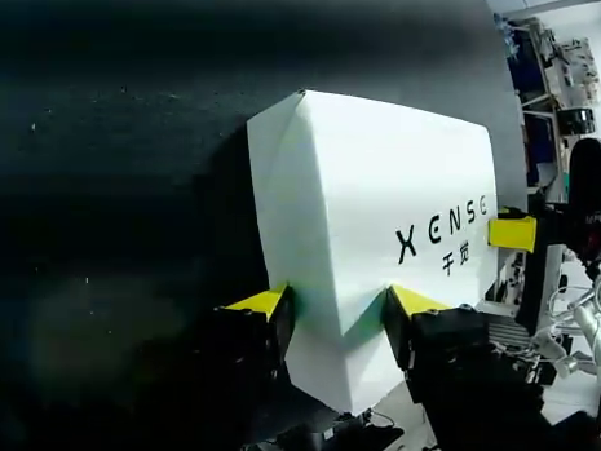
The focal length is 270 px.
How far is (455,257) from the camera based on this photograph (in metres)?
0.152

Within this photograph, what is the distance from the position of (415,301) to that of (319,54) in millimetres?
137

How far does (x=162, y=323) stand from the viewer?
0.100 meters

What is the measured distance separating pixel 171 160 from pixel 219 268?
0.159ft

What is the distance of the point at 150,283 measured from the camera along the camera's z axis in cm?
9.8

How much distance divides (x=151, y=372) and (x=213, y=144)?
106 mm

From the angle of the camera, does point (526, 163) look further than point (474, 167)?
Yes

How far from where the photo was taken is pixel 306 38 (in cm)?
12.9

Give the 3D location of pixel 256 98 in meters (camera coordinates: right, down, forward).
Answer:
(-0.022, -0.058, 0.117)

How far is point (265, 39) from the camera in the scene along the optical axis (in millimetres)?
115

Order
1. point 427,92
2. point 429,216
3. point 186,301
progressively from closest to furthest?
point 186,301
point 429,216
point 427,92

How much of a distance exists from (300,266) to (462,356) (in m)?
0.066

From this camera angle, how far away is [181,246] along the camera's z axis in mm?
104

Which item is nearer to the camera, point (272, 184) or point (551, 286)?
point (272, 184)

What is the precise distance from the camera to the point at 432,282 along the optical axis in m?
0.135

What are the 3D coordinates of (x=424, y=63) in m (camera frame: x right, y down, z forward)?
(0.109, -0.144, 0.195)

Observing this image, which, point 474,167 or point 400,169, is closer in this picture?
point 400,169

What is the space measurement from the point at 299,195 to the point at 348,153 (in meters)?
0.024

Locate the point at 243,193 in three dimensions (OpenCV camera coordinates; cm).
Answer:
(-2.5, -1.4, 11.8)

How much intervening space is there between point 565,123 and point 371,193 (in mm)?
4456

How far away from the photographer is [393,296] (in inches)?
4.03

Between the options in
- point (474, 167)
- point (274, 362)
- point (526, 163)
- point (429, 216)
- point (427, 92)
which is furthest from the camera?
point (526, 163)

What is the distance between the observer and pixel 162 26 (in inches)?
3.41
